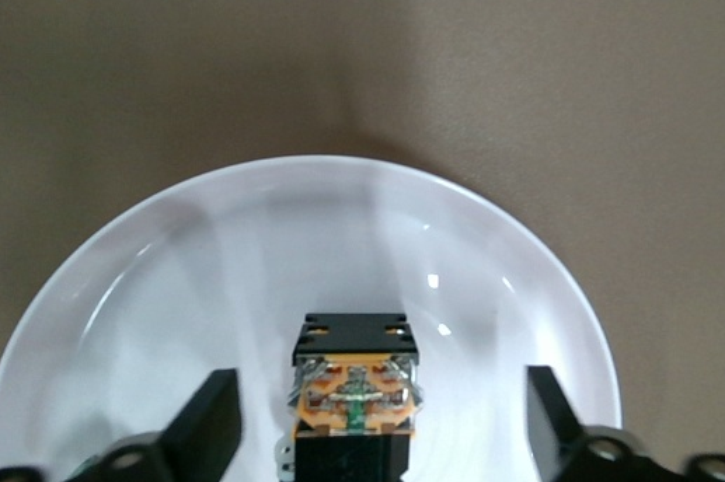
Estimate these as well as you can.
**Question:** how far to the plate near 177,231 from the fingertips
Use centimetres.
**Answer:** 7.5

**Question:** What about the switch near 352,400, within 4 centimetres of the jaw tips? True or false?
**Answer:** True.

